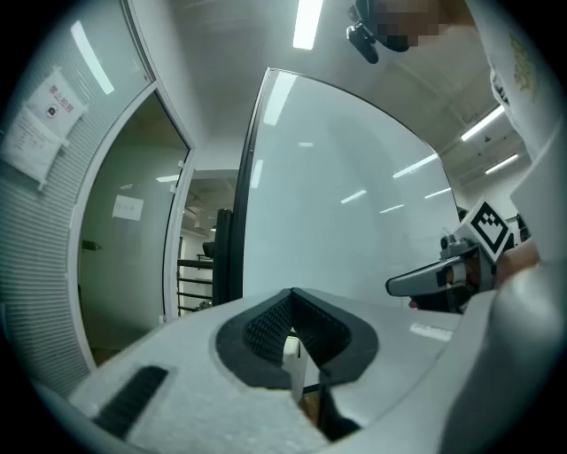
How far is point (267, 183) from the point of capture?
21.1 centimetres

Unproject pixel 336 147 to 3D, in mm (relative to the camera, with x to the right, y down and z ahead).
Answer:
(114, -177, 269)

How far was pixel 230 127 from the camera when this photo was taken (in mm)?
1690

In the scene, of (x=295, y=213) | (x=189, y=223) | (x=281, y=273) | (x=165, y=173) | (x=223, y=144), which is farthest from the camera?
(x=189, y=223)

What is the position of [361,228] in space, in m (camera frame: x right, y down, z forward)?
(0.145, 0.006, 0.236)

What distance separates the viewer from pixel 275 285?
0.181m

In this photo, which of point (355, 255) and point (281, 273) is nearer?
point (281, 273)

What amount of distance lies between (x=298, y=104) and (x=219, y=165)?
1.647 m

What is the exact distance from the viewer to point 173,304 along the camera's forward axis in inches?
42.29

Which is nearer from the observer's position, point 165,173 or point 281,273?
point 281,273

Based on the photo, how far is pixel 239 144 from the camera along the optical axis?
1652 mm

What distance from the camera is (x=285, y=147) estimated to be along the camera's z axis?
236 millimetres

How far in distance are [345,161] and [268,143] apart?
0.548 feet

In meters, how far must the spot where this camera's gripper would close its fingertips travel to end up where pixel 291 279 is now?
0.082

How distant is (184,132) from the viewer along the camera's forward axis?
116.0 cm

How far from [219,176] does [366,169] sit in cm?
189.1

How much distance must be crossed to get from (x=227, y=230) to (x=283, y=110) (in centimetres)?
30.5

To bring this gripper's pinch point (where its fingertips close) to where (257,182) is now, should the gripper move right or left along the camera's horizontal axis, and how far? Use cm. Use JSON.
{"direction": "left", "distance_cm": 5.4}

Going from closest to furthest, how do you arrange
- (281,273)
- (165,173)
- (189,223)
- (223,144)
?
(281,273)
(165,173)
(223,144)
(189,223)

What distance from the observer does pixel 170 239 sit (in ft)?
3.863

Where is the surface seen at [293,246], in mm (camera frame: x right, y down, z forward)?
(12, 31, 199)

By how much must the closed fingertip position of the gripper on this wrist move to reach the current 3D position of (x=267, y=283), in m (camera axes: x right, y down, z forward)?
(-0.033, 0.029, 0.069)

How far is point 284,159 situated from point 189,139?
72.60 inches

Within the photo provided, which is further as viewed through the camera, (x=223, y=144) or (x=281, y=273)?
(x=223, y=144)

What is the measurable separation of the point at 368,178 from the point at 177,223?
5.673 ft

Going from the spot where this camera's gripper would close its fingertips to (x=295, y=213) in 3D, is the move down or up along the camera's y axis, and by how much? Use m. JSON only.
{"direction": "up", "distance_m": 0.073}

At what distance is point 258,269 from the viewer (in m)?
0.180
